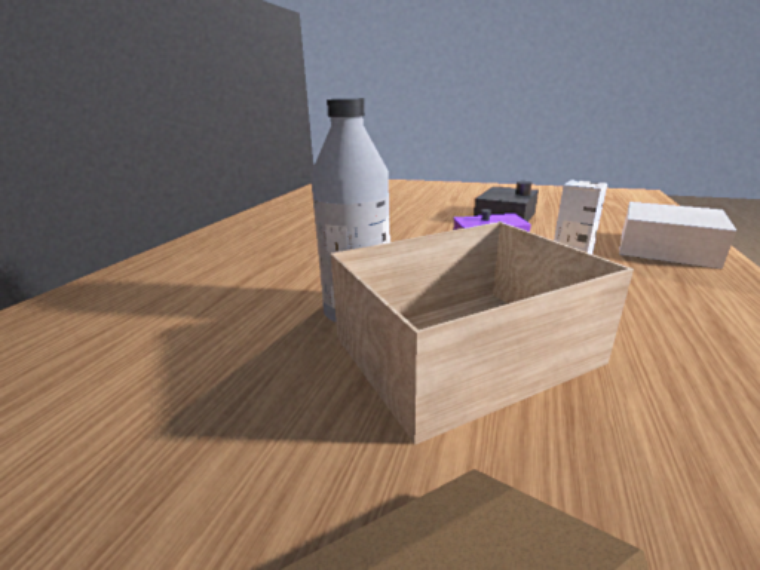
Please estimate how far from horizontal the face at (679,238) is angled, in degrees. 90°
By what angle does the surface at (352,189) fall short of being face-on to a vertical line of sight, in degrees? 90°
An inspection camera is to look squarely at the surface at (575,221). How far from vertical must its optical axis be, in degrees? 90°
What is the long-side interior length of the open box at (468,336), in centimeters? 16.8 centimeters
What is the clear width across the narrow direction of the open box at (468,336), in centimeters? 12.9 centimeters
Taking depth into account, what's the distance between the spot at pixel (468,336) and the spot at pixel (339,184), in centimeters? 16.2 centimeters
